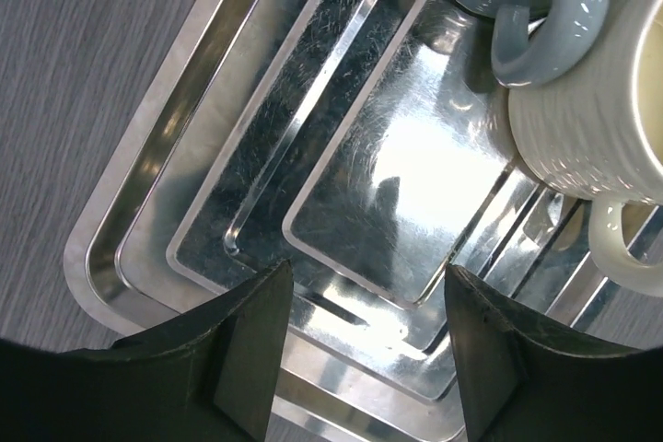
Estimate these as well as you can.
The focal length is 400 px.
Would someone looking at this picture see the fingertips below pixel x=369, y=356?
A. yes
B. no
B.

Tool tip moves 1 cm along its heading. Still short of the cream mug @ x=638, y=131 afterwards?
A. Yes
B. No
A.

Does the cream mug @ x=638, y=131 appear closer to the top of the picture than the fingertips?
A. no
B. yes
B.

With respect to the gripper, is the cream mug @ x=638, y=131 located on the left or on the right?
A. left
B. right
B.

